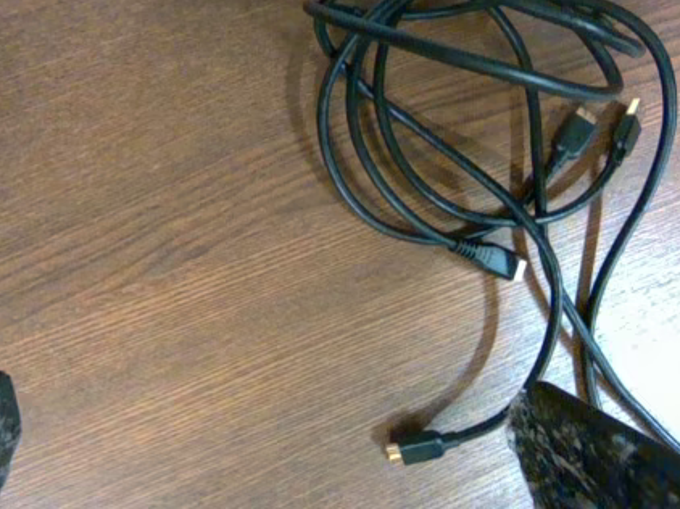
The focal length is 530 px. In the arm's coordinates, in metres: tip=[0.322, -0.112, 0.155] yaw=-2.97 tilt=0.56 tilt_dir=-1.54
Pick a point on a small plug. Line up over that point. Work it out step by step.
Small plug: pixel (572, 139)
Going straight down, the gripper lands at: (245, 321)
Error right in the picture ≈ 0.173 m
Error up in the picture ≈ 0.097 m
Picture right, in the arm's axes = (cos(yaw), sin(yaw)) = (cos(-2.97), sin(-2.97)) = (-0.985, -0.171)
Picture up, in the arm's axes = (-sin(yaw), cos(yaw)) = (0.171, -0.985)
Move = error right × picture right + error up × picture up = 0.173 × (-0.985, -0.171) + 0.097 × (0.171, -0.985) = (-0.154, -0.125) m
Target = tip + move = (0.322, -0.112) + (-0.154, -0.125) = (0.168, -0.237) m
Length of the move = √((-0.154)² + (-0.125)²) = 0.198 m
Lined up before the move (within 0.02 m)? 0.198 ≥ 0.02, so no
